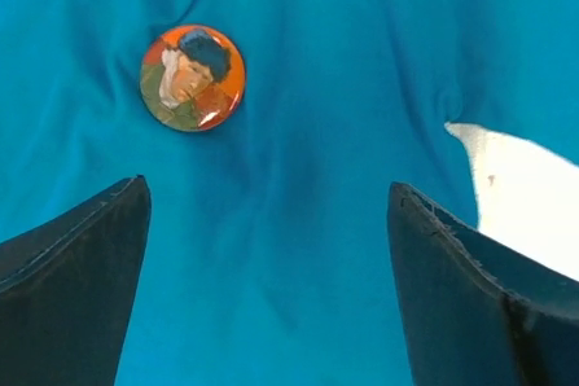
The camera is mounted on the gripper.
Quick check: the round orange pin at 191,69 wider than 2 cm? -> yep
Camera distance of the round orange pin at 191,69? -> Around 0.229 m.
